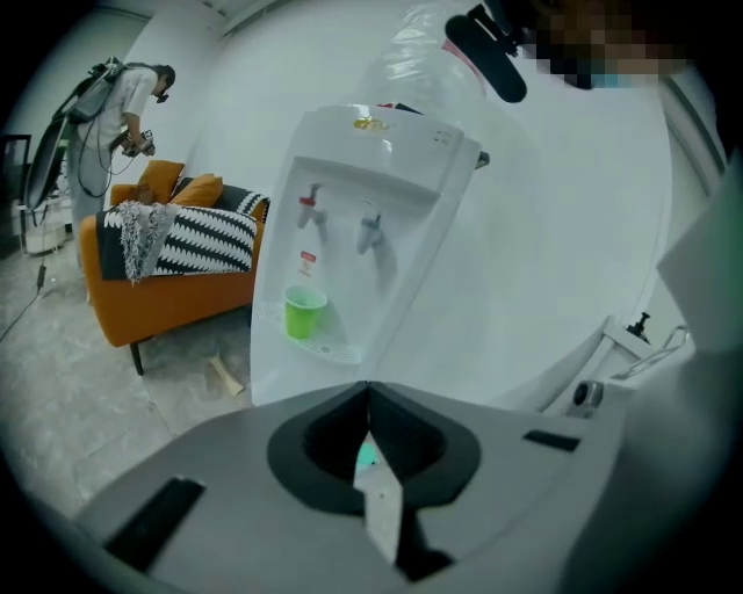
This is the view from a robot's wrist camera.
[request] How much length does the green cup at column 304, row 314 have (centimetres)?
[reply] Around 9.0 cm, longest side.
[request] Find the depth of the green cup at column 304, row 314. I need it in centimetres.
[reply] About 25.8 cm.
